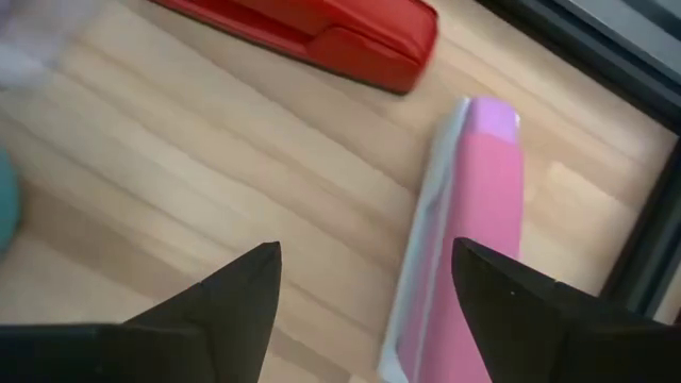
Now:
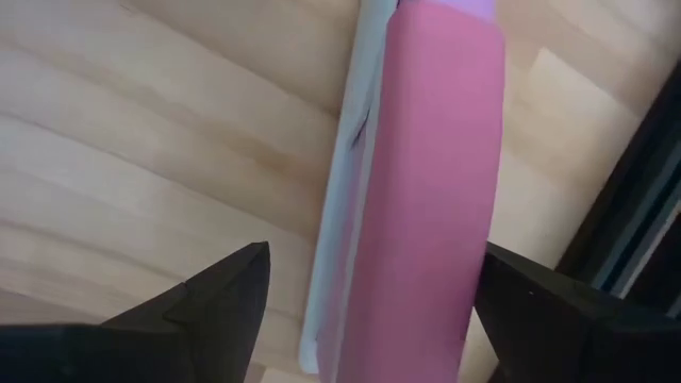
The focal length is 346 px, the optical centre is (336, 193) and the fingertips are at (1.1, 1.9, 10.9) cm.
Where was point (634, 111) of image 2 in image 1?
[631, 207]
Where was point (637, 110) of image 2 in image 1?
[633, 206]
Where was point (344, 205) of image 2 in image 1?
[421, 249]
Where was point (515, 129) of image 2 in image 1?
[541, 213]
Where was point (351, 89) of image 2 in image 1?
[428, 179]
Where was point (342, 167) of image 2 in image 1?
[422, 222]
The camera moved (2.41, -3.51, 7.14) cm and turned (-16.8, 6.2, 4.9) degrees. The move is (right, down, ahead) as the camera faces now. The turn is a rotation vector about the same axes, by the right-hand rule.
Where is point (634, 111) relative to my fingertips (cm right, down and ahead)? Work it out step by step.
Same point in image 1: (631, 207)
Lens distortion: small
Without the rotation = (631, 207) rotated by (16.8, -6.2, -4.9) degrees = (578, 84)
Shift in x = 578 − 634 = -56 px
Pixels from centre = 578 − 336 = 242 px
Depth = (focal length × move right − pixels from centre × move ahead) / shift = (346 × 2.41 − 242 × 7.14) / (-56) = (833.86 − 1727.88) / (-56) = -894.02 / (-56) = 16.0 cm
Right of the camera ≈ 14.0 cm
Down from the camera ≈ -3.9 cm
From the fingertips = (right, down, depth) − fingertips = (14.0, -3.9, 16.0) − (1.1, 1.9, 10.9) = (12.9, -5.8, 5.1) cm
Between the fingers? no
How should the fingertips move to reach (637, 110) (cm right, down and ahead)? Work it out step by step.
Same point in image 1: (633, 206)
Lens distortion: small
Without the rotation = (633, 206) rotated by (16.8, -6.2, -4.9) degrees = (579, 82)
Shift in x = 579 − 637 = -58 px
Pixels from centre = 579 − 336 = 243 px
Depth = (focal length × move right − pixels from centre × move ahead) / shift = (346 × 2.41 − 243 × 7.14) / (-58) = (833.86 − 1735.02) / (-58) = -901.16 / (-58) = 15.5 cm
Right of the camera ≈ 13.7 cm
Down from the camera ≈ -3.8 cm
From the fingertips = (right, down, depth) − fingertips = (13.7, -3.8, 15.5) − (1.1, 1.9, 10.9) = (12.6, -5.7, 4.6) cm
Between the fingers? no
